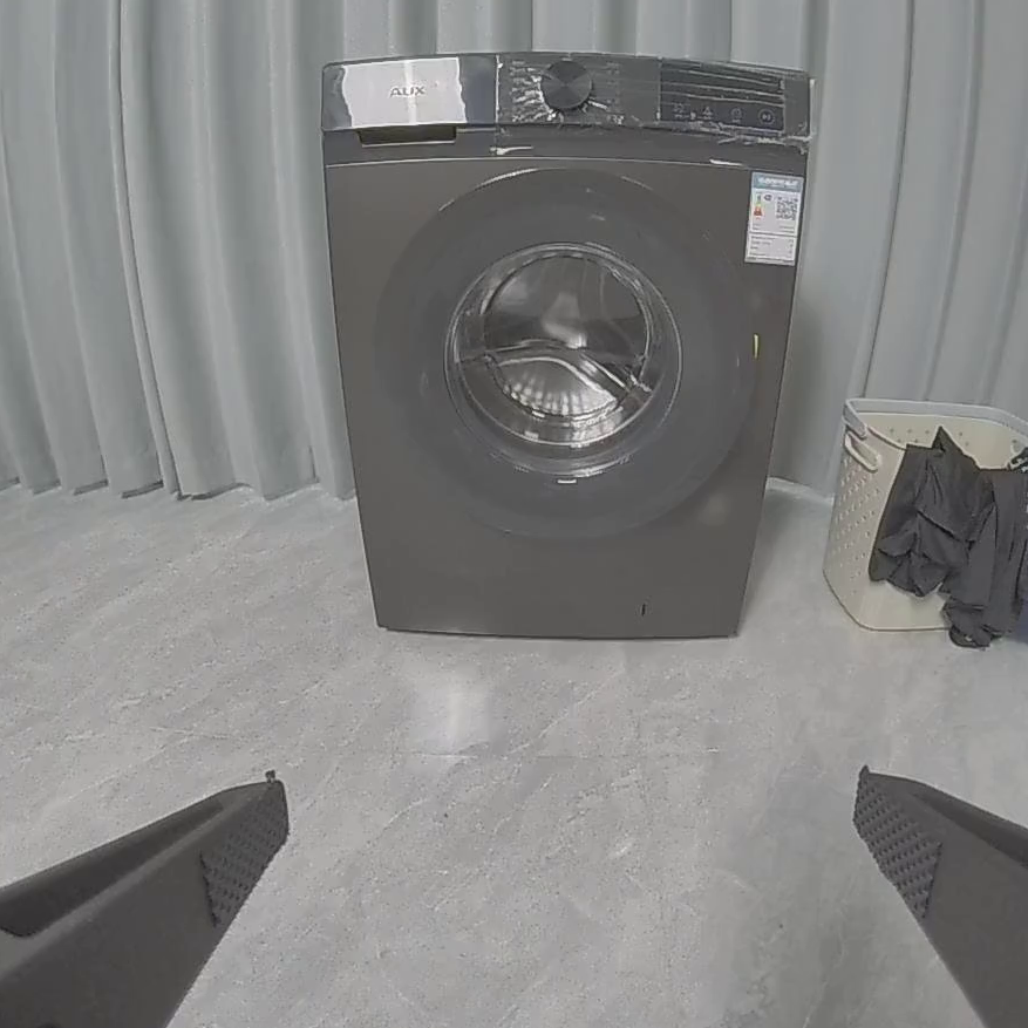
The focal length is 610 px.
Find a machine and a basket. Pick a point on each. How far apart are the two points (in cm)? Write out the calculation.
Machine: pixel (563, 242), depth ~ 70.0 cm
Basket: pixel (867, 605), depth ~ 97.1 cm
Difference in the image plane ~ 72.4 cm
Depth difference = 97.1 - 70.0 = 27.1 cm
Straight-line distance = sqrt(difference in the image plane**2 + depth difference**2) = sqrt(72.4**2 + 27.1**2) = 77.3 cm
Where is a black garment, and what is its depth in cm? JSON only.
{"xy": [953, 530], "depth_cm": 78.8}
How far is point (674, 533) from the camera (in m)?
0.875
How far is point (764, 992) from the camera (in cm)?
47.8
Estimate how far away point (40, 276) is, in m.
1.142
